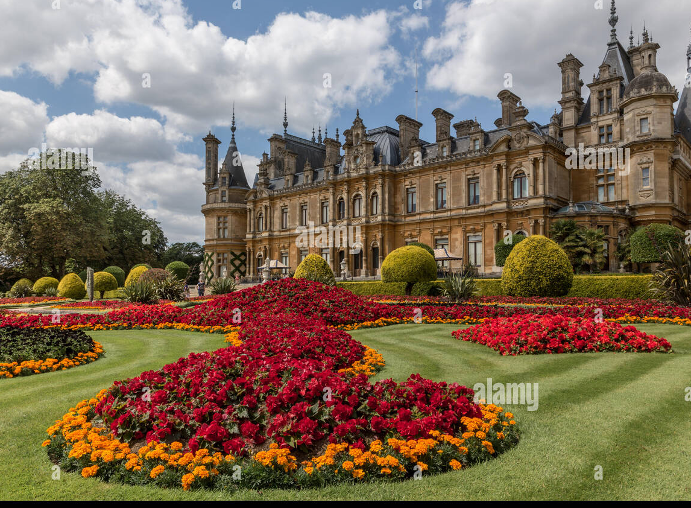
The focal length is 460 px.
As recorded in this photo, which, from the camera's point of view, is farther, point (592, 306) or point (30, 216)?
point (30, 216)

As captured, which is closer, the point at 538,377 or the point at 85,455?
the point at 85,455

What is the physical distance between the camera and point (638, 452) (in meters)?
4.82

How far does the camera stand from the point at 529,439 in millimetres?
5170

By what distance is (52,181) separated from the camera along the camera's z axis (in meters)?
41.3

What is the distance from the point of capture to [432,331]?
42.2 feet

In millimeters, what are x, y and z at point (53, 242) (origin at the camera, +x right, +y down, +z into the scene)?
(-25728, -985, 39832)

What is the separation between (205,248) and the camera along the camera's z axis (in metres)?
58.0

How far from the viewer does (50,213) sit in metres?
38.4

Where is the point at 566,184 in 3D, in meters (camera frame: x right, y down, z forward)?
(17.55, -5.52, 37.70)

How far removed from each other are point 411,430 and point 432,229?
127ft

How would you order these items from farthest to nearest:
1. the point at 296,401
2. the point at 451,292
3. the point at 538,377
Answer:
the point at 451,292 → the point at 538,377 → the point at 296,401

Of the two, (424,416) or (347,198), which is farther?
(347,198)

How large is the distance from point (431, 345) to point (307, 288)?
5653mm

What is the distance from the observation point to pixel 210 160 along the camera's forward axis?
59336 mm

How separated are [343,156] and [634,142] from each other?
26333mm

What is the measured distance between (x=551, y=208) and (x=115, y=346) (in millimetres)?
32651

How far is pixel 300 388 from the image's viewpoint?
5.38m

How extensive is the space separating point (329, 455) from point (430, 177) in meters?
40.2

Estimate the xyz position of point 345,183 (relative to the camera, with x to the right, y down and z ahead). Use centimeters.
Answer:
(-6, -709, 4702)

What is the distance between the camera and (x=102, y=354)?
9836 millimetres

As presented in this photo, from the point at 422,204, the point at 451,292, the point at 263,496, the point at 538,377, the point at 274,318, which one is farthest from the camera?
the point at 422,204

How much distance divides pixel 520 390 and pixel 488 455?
240cm
